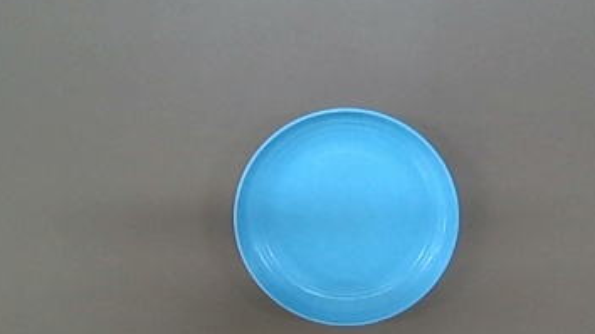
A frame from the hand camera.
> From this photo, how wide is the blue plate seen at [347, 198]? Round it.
0.20 m.
